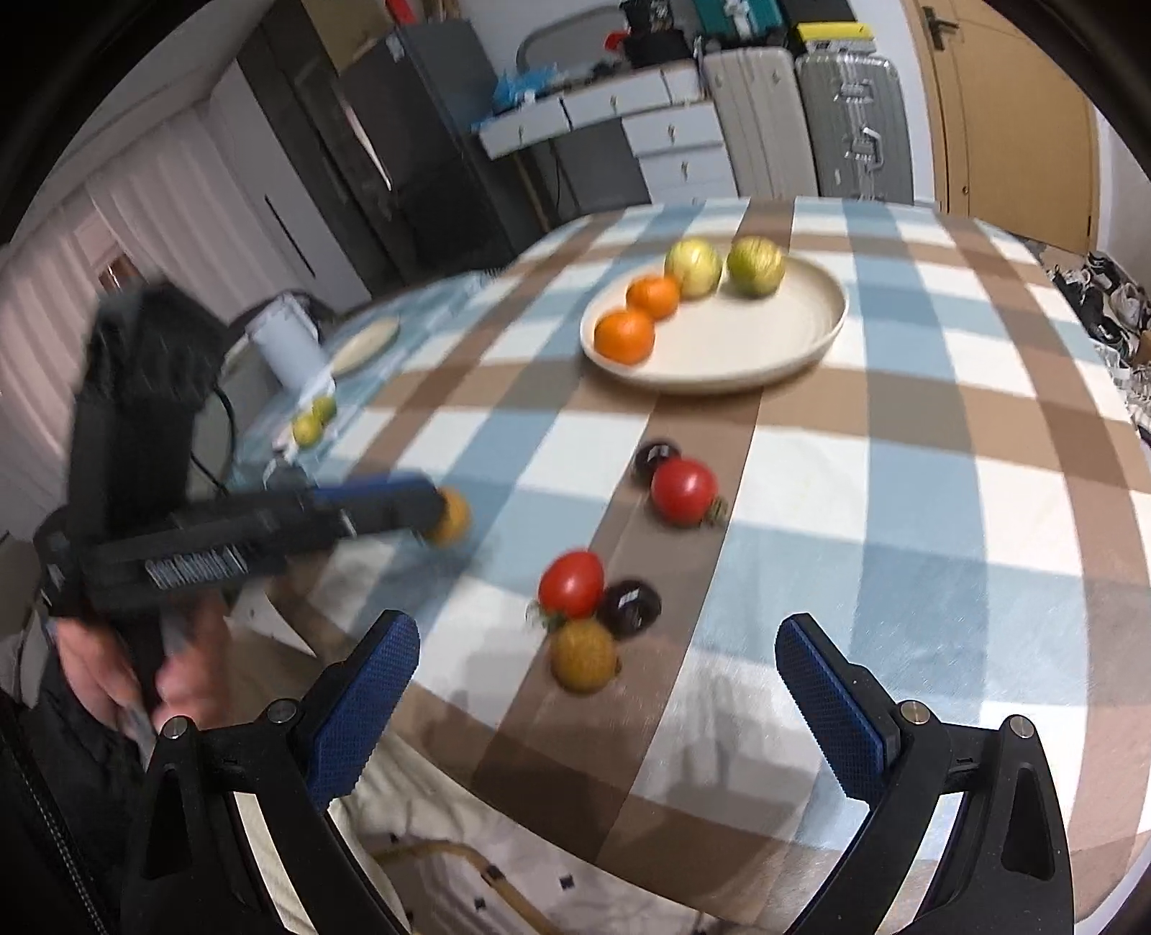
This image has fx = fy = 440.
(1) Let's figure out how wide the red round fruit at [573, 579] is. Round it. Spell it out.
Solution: three centimetres
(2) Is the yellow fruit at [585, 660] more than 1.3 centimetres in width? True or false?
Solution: true
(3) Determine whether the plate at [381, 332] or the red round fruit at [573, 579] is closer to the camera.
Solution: the red round fruit
